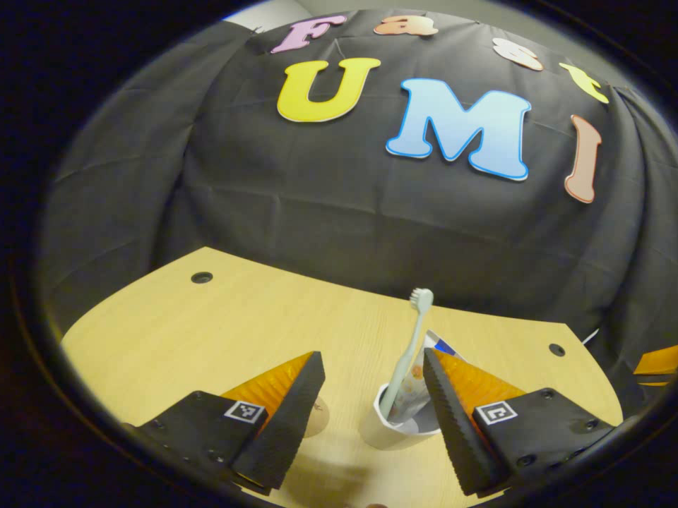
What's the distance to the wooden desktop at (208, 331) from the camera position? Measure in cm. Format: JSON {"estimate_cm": 35}
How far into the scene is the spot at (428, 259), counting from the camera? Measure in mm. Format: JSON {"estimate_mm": 614}
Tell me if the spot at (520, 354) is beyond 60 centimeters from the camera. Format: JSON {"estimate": false}
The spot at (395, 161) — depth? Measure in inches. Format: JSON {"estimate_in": 23}
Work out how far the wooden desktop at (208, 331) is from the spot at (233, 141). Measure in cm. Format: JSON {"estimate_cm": 80}
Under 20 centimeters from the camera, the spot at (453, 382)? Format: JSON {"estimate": true}
